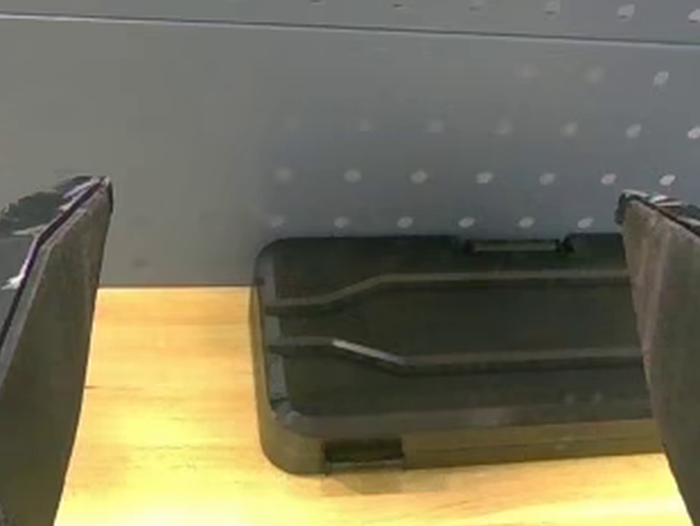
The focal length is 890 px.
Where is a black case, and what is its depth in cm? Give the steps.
Position in the image: (466, 344)
Endpoints: (447, 239), (458, 466)
Size in pixels = √((458 − 447)² + (466 − 239)²) = 227 px
True size ≈ 8.1 cm
Distance from the camera = focal length × true size / size in pixels = 890 × 8.1 / 227 = 31.8 cm
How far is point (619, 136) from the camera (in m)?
0.313
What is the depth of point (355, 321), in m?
0.304
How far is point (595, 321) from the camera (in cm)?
31.3
